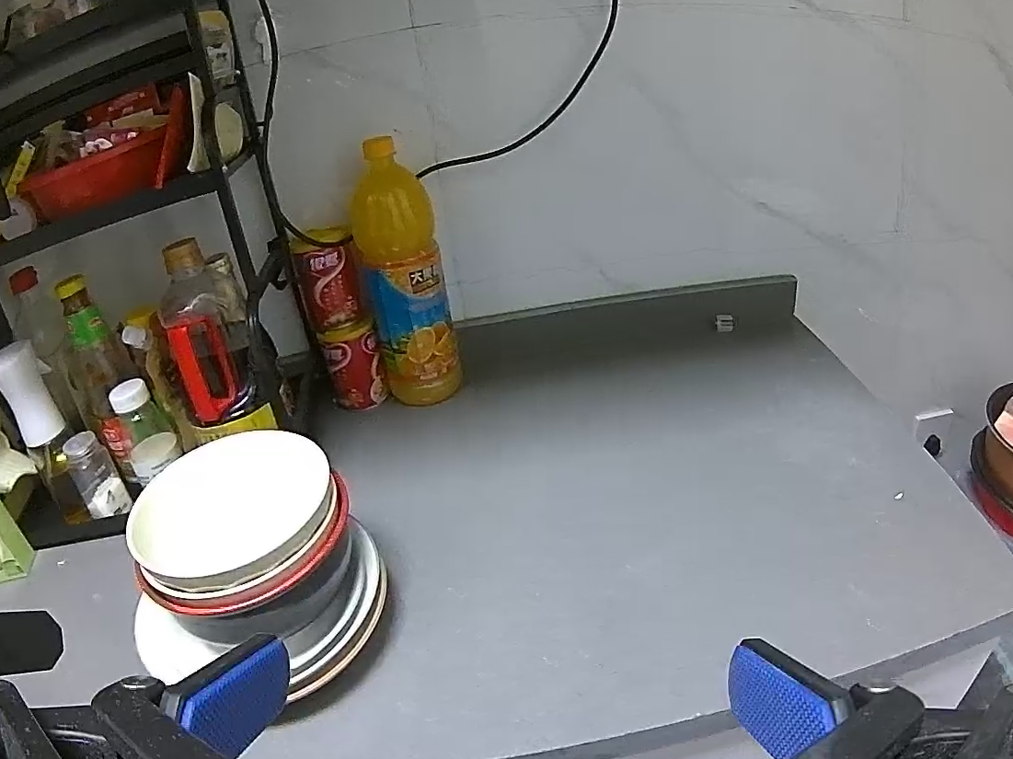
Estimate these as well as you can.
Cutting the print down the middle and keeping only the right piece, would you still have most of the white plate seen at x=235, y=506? No.
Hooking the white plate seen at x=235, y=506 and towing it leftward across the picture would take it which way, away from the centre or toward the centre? Away from the centre.
